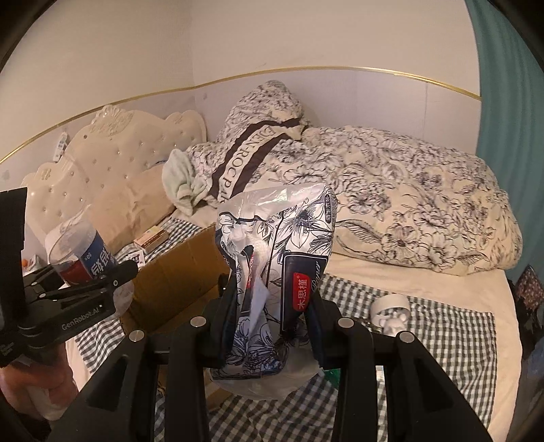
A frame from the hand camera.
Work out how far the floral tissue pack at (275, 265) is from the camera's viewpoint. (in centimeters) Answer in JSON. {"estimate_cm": 9}
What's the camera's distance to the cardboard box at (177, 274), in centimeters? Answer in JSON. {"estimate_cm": 38}
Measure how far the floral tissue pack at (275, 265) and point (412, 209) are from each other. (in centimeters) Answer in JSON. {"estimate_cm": 51}
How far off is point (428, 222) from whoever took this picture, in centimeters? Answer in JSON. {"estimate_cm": 43}
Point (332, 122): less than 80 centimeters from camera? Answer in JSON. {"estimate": false}
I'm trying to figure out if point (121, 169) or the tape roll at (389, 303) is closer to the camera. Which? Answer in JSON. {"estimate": "tape roll at (389, 303)"}
